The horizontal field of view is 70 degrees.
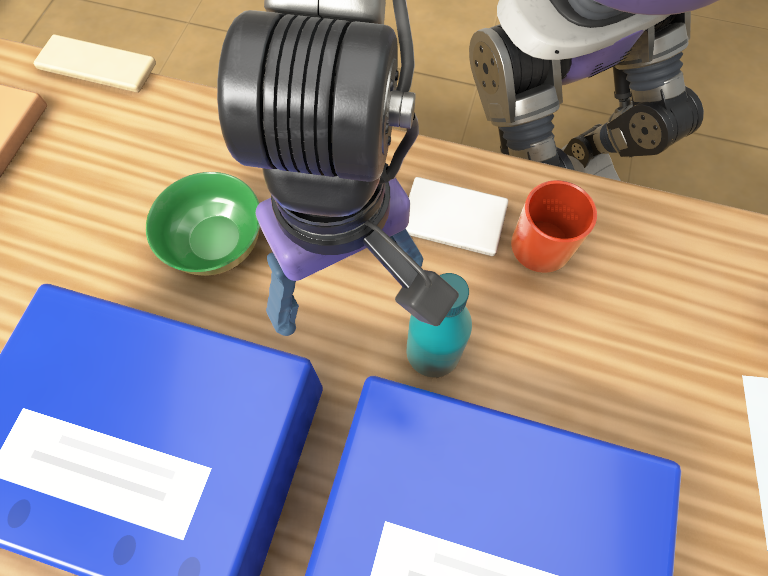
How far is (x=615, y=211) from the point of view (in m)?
0.684

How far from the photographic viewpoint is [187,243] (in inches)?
26.01

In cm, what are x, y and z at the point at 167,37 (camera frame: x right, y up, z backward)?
(-72.3, 83.6, -184.3)

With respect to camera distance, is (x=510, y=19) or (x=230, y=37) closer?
(x=230, y=37)

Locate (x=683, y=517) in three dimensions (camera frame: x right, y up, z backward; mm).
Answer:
(297, -228, -548)

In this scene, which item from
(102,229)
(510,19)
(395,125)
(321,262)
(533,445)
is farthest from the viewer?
(510,19)

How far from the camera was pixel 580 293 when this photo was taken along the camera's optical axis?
2.105 feet

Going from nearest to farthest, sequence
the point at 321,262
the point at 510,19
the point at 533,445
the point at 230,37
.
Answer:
the point at 230,37 → the point at 321,262 → the point at 533,445 → the point at 510,19

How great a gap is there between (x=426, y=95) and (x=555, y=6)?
76.3 cm

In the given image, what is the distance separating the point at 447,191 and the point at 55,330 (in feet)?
1.471

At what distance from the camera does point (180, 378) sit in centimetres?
49.4

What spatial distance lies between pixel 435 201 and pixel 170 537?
451mm

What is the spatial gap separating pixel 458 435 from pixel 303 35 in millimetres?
353

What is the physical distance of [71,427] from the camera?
18.81 inches

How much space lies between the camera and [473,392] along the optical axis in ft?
1.961

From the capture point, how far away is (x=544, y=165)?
2.332ft

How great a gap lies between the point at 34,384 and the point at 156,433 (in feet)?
0.406

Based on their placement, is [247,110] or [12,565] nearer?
[247,110]

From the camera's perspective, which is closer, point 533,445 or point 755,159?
point 533,445

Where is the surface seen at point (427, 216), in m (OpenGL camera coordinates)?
(0.053, 0.087, -0.669)

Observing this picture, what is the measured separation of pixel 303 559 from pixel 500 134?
1.000 metres

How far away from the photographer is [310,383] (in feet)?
1.702

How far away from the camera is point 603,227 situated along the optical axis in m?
0.675
